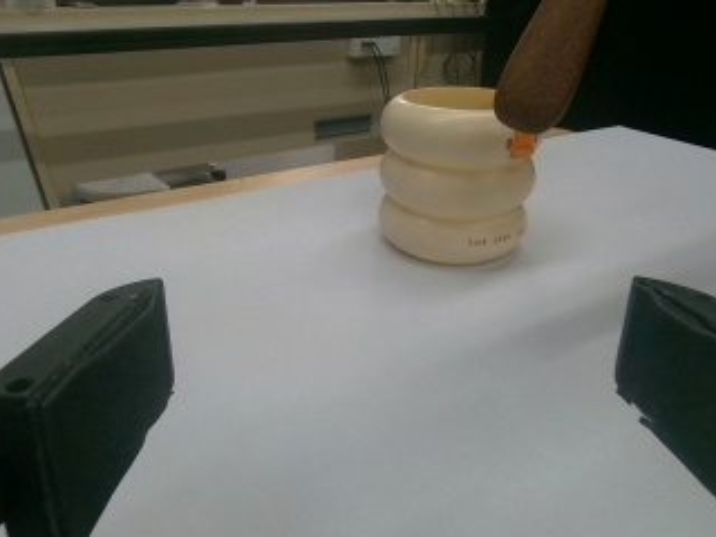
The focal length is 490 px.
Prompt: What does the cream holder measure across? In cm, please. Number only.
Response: 9.4

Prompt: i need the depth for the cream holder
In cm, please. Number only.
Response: 28.6

